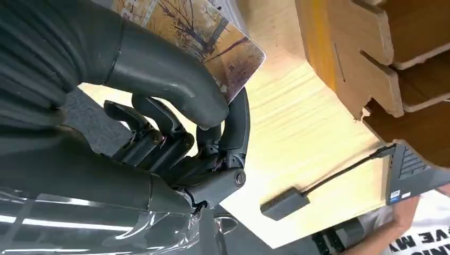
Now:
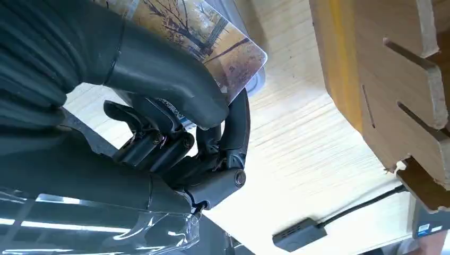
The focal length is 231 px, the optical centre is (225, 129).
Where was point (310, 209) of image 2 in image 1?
[295, 177]
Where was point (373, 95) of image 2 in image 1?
[343, 50]
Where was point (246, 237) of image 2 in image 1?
[236, 208]
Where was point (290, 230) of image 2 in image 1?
[276, 199]
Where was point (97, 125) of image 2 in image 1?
[96, 92]
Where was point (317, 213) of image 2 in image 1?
[301, 182]
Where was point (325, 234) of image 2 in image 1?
[308, 202]
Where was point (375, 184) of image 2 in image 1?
[353, 152]
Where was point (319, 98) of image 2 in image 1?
[301, 67]
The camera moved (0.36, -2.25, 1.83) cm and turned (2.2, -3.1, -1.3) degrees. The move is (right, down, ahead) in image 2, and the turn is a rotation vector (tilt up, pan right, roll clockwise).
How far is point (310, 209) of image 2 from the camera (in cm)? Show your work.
Same point in image 1: (295, 177)
Lens distortion: small
Corrected for the turn = (295, 177) rotated by (-2.2, 3.1, 1.3) degrees = (308, 189)
Disparity in y = 189 − 209 = -20 px
Pixels from centre = 189 − 129 = 60 px
Depth = (focal length × move down − pixels from centre × move ahead) ÷ disparity = (231 × (-2.25) − 60 × 1.83) ÷ (-20) = (-519.75 − 109.8) ÷ (-20) = -629.55 ÷ (-20) = 31.5 cm
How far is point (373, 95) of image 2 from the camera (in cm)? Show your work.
Same point in image 1: (343, 50)
Lens distortion: small
Corrected for the turn = (343, 50) rotated by (-2.2, 3.1, 1.3) degrees = (359, 60)
Disparity in y = 60 − 95 = -35 px
Pixels from centre = 60 − 129 = -69 px
Depth = (focal length × move down − pixels from centre × move ahead) ÷ disparity = (231 × (-2.25) − (-69) × 1.83) ÷ (-35) = (-519.75 − (-126.27)) ÷ (-35) = -393.48 ÷ (-35) = 11.2 cm
